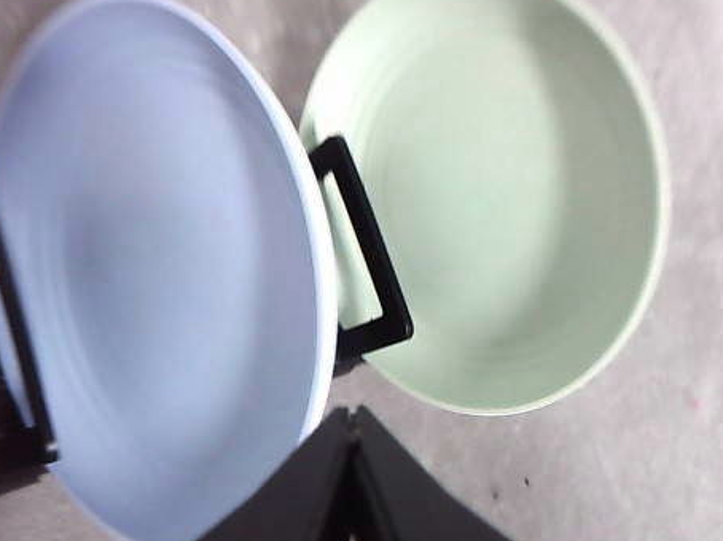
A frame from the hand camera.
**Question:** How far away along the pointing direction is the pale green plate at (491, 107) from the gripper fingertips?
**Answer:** The pale green plate: 0.224 m.

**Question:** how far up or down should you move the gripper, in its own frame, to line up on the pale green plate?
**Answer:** Looks like 0.032 m up.

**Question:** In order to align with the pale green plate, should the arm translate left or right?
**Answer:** My answer: right.

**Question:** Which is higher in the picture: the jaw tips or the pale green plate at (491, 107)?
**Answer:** The pale green plate at (491, 107) is higher in the picture.

